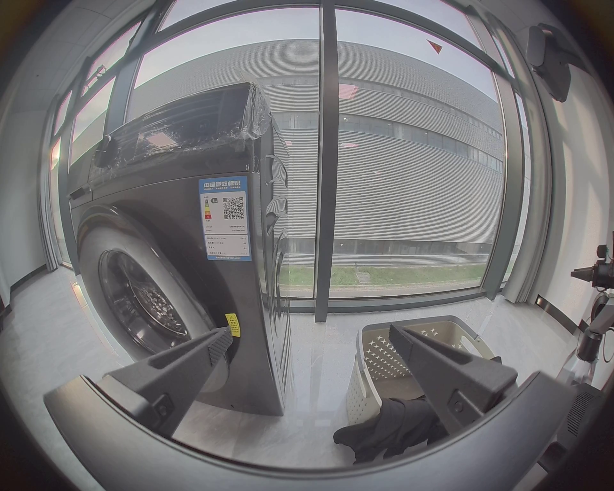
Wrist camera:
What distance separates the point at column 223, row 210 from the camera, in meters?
0.193 m
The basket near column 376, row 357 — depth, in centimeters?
46.5 cm
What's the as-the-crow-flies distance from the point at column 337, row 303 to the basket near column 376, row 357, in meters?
0.525 m
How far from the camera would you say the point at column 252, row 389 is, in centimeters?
32.7 cm
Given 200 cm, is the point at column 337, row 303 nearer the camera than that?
yes
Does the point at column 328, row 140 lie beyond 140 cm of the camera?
no
